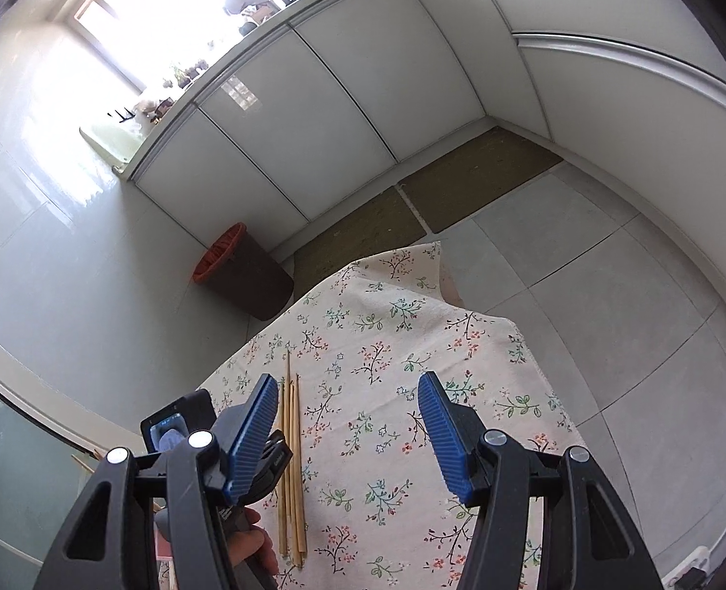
Estimate, in the real 3D scene, the distance from the spot at pixel x=516, y=539 to the spot at pixel x=199, y=106. In centimetres, please. Return JSON.
Answer: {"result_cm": 113}
Tell me the distance from the viewpoint to the spot at pixel x=487, y=129. In centimetres, please. Return JSON.
Answer: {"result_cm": 96}
Is the spot at pixel x=286, y=295 less than 140 cm out from the lens? Return JSON.
Answer: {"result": true}
